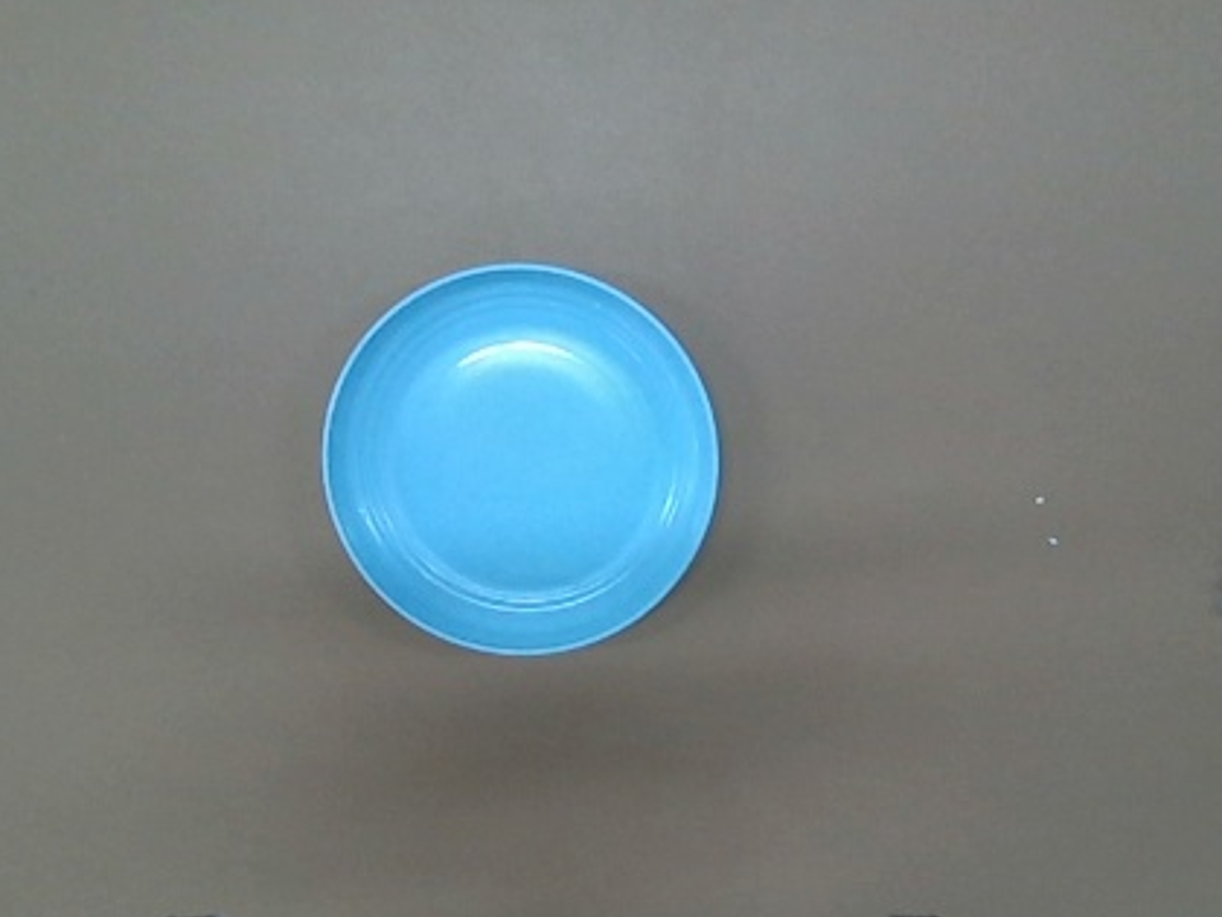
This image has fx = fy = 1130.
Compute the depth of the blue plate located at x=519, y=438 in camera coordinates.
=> The camera is 58.0 cm from the blue plate located at x=519, y=438.
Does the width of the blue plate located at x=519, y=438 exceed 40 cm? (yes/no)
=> no
